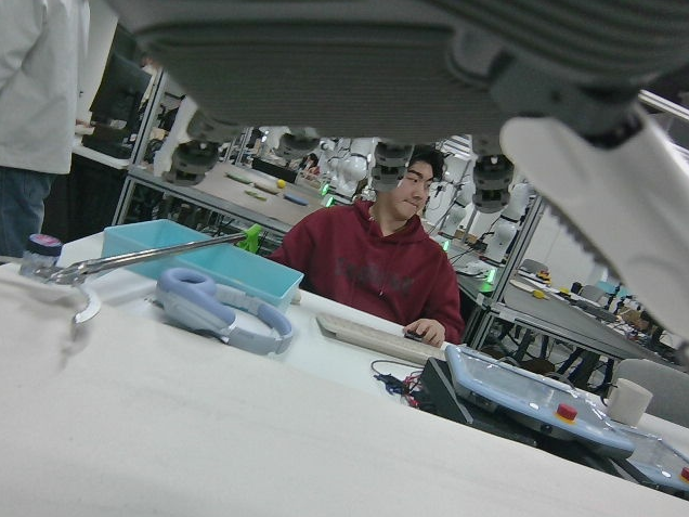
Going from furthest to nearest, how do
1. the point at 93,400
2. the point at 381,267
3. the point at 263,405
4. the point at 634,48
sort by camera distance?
1. the point at 381,267
2. the point at 263,405
3. the point at 93,400
4. the point at 634,48

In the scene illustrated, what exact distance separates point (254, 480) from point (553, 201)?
1.136ft

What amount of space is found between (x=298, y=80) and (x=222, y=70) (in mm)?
14

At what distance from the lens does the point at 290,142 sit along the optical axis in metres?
0.19

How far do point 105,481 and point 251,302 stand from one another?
15.53 inches

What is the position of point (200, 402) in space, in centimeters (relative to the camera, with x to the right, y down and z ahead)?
(-12.5, 12.6, 43.6)

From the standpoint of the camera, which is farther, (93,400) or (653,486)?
(653,486)

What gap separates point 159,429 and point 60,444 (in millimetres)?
71

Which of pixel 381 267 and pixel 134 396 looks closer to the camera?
pixel 134 396

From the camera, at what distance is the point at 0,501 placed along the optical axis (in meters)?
0.28

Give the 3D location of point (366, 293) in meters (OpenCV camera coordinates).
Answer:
(0.055, 0.087, 1.252)

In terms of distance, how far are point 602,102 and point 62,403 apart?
402 millimetres

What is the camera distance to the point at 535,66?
0.08 metres

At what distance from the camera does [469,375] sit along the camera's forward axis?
751 mm

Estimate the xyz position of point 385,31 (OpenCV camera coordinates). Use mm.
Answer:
(7, -38, 84)

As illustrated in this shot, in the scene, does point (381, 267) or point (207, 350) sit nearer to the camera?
point (207, 350)

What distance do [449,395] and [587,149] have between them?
674 mm

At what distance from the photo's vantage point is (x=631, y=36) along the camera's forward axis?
71 millimetres

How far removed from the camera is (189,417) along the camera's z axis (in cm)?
40.9

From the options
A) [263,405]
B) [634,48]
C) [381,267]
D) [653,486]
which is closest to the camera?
[634,48]

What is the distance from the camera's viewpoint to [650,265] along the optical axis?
0.304ft

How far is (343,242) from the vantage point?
1.26 m

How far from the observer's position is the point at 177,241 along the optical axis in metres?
0.93
